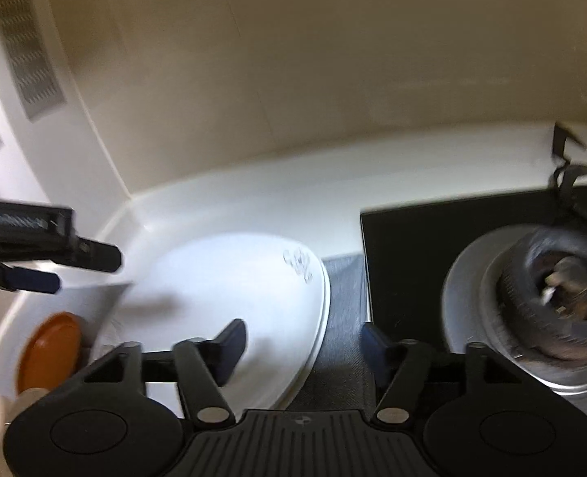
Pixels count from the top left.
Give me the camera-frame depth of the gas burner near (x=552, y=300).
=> About 14.8 centimetres.
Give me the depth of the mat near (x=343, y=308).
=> About 23.1 centimetres.
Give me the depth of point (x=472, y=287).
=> About 21.2 centimetres.
